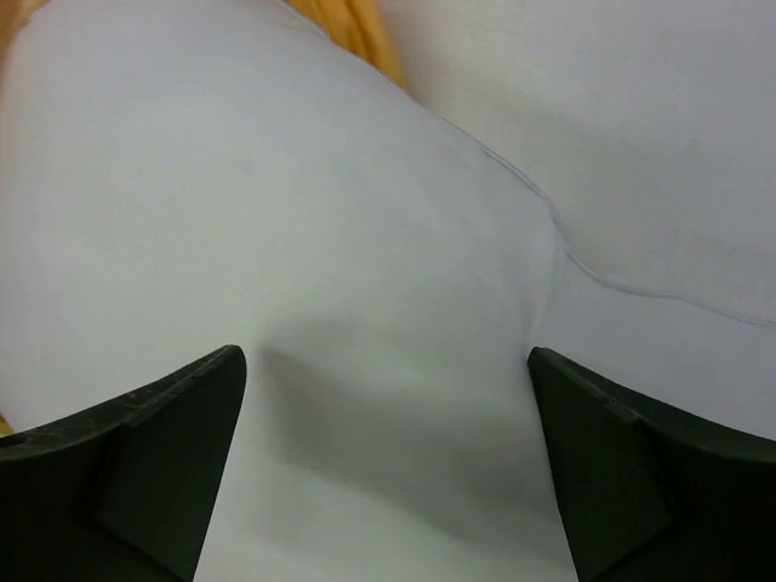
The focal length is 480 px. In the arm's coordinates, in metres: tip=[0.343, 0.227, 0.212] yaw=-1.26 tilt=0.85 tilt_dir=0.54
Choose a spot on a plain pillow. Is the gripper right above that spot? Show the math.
Plain pillow: pixel (394, 375)
Going straight down, the gripper lands at: (372, 356)
Offset right in the image ≈ 0.006 m
Offset up in the image ≈ -0.006 m
Image right, in the arm's axes = (cos(yaw), sin(yaw)) = (cos(-1.26), sin(-1.26)) = (0.306, -0.952)
Image up, in the arm's axes = (-sin(yaw), cos(yaw)) = (0.952, 0.306)
Move = offset right × image right + offset up × image up = 0.006 × (0.306, -0.952) + (-0.006) × (0.952, 0.306) = (-0.004, -0.008) m
Target = tip + move = (0.343, 0.227) + (-0.004, -0.008) = (0.339, 0.219) m
Length of the move = √((-0.004)² + (-0.008)²) = 0.009 m
Lined up (within 0.02 m)? 0.009 < 0.02, so yes
